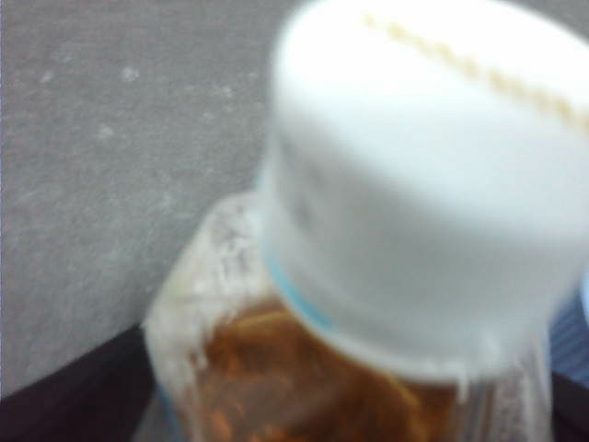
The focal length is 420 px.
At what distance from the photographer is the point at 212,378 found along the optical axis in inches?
5.91

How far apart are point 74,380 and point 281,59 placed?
0.385 meters

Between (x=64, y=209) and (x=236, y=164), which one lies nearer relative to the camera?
(x=64, y=209)

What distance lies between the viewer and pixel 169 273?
25.7 centimetres

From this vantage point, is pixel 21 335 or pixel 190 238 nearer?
pixel 21 335

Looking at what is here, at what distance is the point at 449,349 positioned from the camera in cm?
10.4

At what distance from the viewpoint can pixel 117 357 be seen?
95 mm

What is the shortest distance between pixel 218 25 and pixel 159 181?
210 mm

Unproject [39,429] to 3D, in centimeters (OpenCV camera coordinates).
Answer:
(-4.4, 3.5, 7.0)

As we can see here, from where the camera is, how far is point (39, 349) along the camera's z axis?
224mm

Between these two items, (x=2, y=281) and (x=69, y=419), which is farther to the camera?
(x=2, y=281)

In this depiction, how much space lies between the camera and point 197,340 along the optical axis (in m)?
0.161

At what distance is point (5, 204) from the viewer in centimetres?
27.4

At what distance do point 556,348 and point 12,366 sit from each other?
0.254 metres

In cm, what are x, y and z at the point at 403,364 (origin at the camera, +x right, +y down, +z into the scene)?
(7.6, 10.6, 31.1)

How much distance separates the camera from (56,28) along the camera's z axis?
1.287 feet

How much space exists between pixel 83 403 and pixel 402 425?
7.1 centimetres

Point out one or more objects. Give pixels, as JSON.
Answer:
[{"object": "cap", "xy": [404, 184]}]
